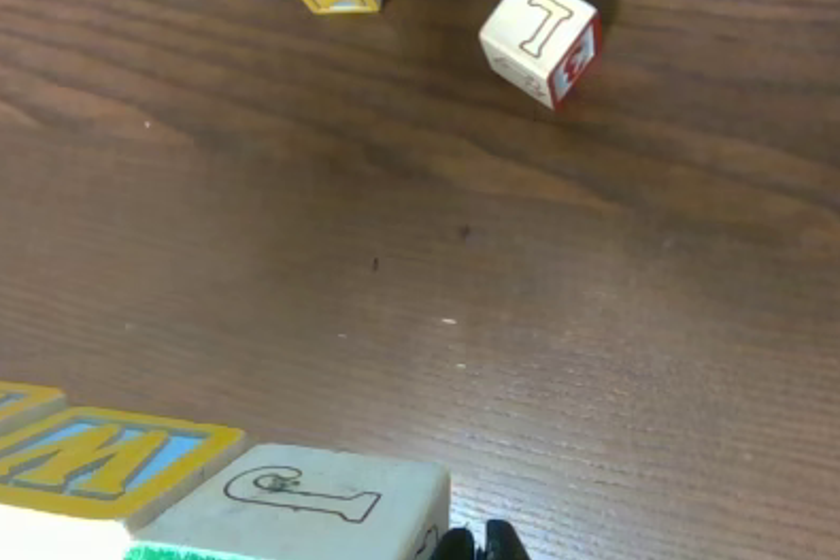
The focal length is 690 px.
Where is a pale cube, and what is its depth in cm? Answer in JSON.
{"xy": [543, 33], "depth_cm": 23.4}
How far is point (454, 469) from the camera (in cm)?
26.1
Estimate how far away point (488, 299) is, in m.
0.26
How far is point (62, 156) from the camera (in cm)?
31.4
